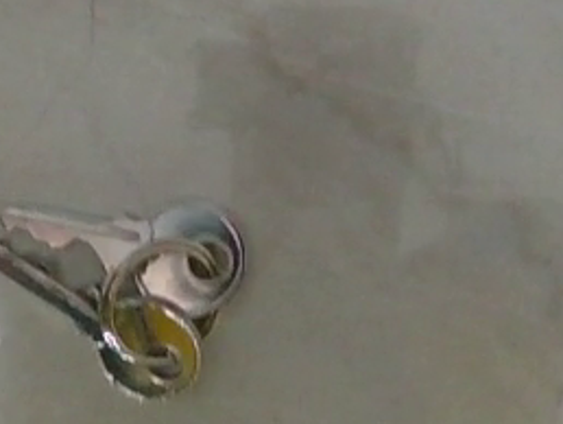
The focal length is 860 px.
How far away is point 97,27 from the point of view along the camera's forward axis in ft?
0.34

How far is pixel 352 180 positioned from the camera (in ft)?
0.34

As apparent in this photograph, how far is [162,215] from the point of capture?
10.5cm

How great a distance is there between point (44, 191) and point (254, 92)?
0.094 feet

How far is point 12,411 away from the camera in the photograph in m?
0.11

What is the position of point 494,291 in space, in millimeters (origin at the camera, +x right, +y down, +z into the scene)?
(25, 10, 105)

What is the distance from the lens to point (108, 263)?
106 millimetres

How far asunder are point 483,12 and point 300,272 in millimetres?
37

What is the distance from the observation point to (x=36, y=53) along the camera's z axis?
4.04 inches

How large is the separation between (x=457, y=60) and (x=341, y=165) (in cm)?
1.8

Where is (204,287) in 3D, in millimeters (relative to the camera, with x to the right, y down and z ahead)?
(-10, 9, 106)

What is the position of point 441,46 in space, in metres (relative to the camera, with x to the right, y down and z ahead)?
(0.019, -0.019, 0.102)

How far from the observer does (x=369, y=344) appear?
10.7 centimetres

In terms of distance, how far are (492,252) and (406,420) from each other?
0.076 ft

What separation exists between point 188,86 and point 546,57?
0.138 feet

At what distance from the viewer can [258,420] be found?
10.8 cm

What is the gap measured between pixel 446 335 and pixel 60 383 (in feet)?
0.16

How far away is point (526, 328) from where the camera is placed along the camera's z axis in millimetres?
106
